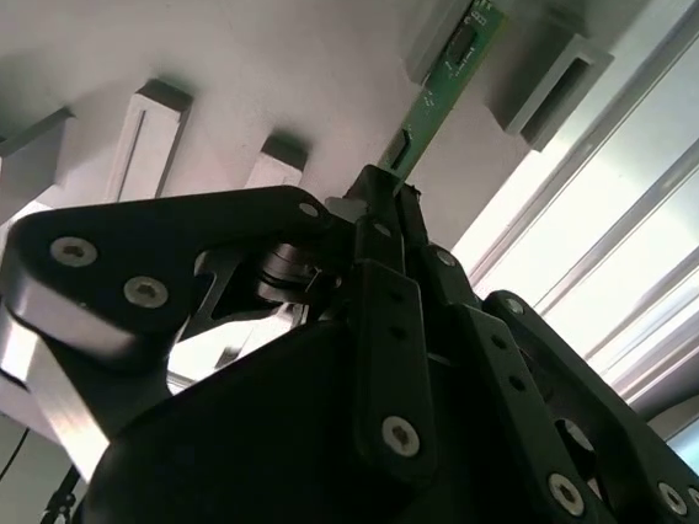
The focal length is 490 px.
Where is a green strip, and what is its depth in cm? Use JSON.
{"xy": [463, 55], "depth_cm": 14.6}
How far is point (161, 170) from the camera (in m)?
0.185
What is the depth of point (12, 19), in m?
0.166
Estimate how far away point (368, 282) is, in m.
0.093
